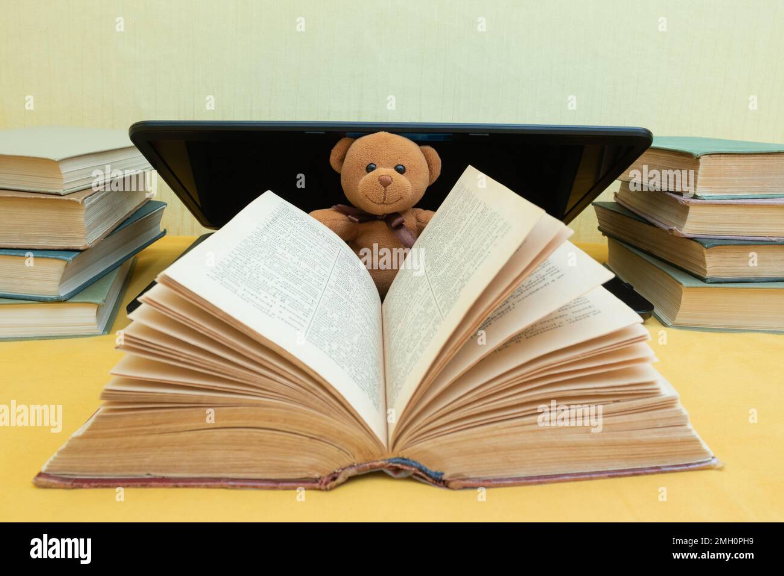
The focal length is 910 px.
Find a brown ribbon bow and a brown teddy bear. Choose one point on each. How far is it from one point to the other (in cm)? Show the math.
Brown ribbon bow: pixel (387, 218), depth ≈ 68.0 cm
Brown teddy bear: pixel (381, 199), depth ≈ 65.0 cm
Offset across the image ≈ 1.2 cm
Depth offset = 68.0 − 65.0 = 3.0 cm
Straight-line distance = √(offset across the image² + depth offset²) = √(1.2² + 3.0²) = 3.2 cm
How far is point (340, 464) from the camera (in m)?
0.441
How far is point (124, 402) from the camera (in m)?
0.447
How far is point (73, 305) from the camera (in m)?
0.635
